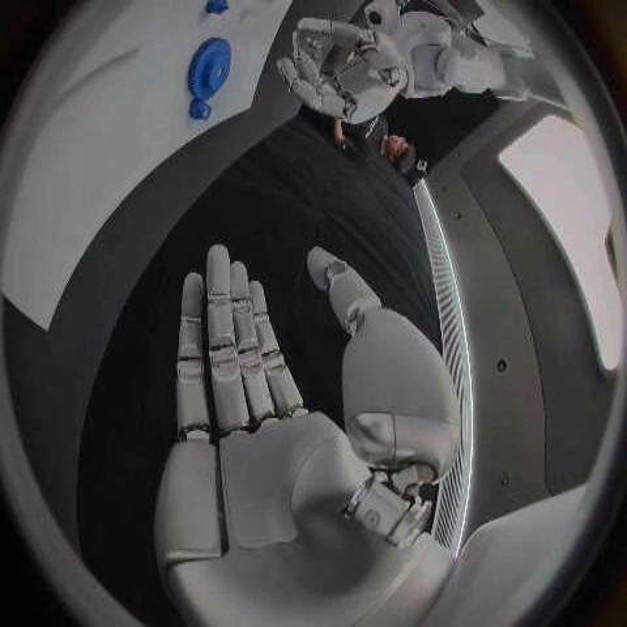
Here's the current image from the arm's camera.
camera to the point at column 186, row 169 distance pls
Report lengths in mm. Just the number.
189

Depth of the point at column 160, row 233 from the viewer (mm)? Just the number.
201

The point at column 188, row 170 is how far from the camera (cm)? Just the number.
19.6

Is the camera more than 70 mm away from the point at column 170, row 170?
Yes.

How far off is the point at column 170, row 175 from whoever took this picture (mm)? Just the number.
164

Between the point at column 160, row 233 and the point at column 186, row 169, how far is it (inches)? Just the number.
3.4

